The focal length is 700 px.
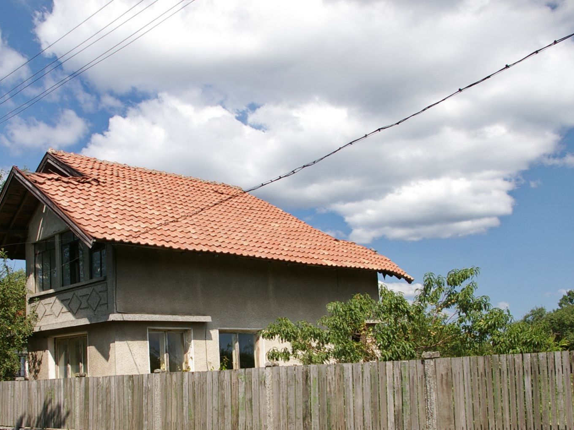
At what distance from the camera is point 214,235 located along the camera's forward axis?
1588 centimetres

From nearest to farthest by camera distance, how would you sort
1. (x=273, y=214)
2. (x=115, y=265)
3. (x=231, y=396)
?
1. (x=231, y=396)
2. (x=115, y=265)
3. (x=273, y=214)

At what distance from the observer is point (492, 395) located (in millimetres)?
6741

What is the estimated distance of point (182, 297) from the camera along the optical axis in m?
15.0

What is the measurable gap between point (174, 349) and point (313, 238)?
18.0 feet

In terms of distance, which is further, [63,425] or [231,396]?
[63,425]

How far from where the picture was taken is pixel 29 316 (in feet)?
53.7

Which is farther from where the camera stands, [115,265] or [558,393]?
[115,265]

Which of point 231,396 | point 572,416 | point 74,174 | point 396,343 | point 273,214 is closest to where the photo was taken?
point 572,416

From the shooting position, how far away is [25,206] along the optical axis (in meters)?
17.2

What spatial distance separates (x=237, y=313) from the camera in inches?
627

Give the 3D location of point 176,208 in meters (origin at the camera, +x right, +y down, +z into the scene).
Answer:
(-2.69, -0.15, 16.86)

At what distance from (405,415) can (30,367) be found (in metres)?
12.6

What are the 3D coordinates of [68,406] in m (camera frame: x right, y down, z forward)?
(-3.67, 3.23, 11.56)

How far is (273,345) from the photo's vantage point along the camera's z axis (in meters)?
16.4

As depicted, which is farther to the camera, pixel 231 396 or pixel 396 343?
pixel 396 343

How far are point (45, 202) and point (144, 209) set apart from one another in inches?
89.3

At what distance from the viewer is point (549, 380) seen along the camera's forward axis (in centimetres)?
638

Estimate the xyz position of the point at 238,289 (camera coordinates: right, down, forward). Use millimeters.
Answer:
(-1116, 1735, 16103)

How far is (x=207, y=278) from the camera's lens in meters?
15.6

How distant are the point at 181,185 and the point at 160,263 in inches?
192

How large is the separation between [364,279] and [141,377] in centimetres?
958

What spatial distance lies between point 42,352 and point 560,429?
13.4m
